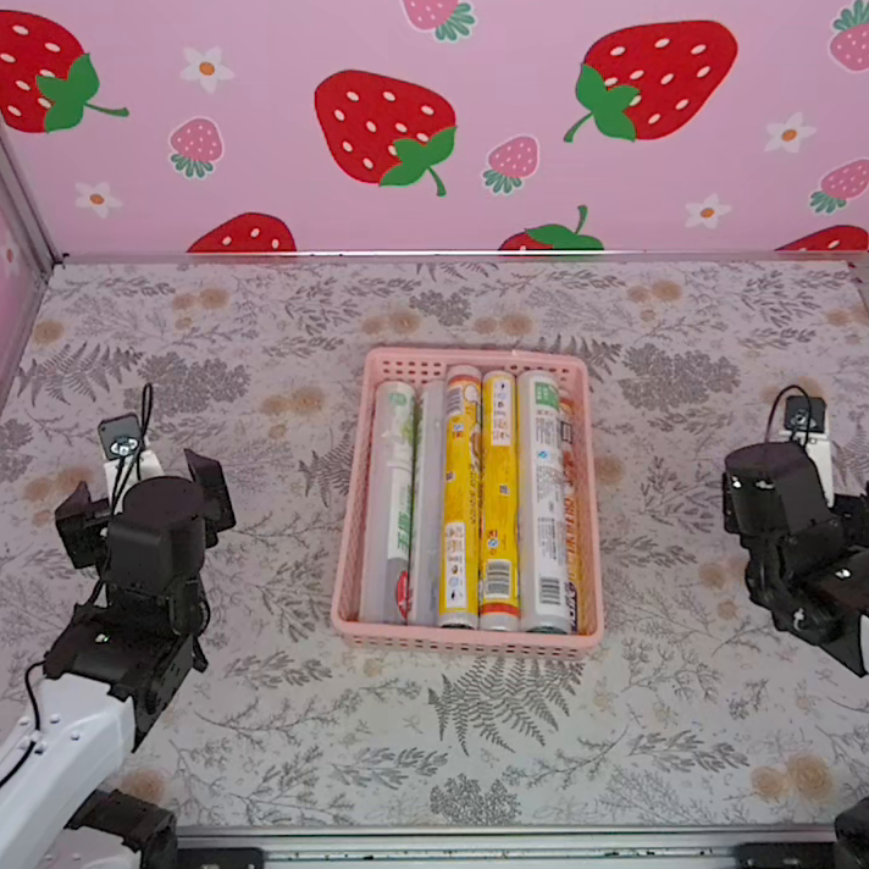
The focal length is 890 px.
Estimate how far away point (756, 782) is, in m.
0.817
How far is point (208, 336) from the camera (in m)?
1.155
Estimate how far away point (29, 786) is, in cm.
50.4
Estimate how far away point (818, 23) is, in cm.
101.9
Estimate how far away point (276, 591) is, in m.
0.935
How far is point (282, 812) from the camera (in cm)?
80.2
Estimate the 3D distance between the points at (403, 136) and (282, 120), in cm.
15.2
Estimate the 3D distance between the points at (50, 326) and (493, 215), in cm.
60.7
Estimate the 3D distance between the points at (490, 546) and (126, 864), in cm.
41.3
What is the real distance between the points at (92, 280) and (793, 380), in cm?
92.6
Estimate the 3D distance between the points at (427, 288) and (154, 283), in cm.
37.1
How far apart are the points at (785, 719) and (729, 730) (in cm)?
5.8
